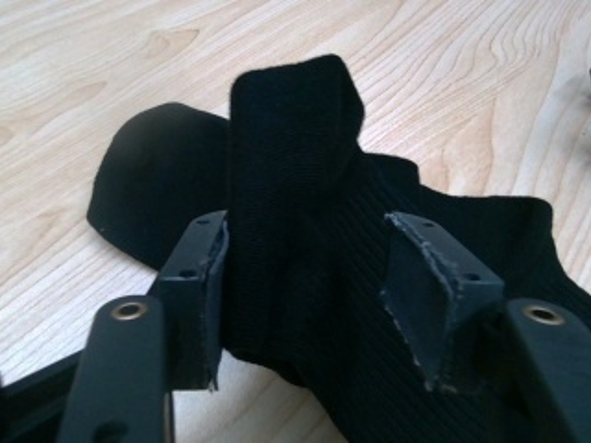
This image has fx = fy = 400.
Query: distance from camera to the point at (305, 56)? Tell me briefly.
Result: About 23.3 centimetres from the camera.
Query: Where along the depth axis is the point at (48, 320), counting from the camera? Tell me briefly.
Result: Roughly 13.9 centimetres from the viewpoint.
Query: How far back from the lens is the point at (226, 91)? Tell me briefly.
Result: 21.2 centimetres from the camera.
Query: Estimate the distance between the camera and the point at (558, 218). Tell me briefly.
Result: Roughly 18.3 centimetres from the viewpoint.
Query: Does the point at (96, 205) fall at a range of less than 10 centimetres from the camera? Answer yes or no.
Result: no
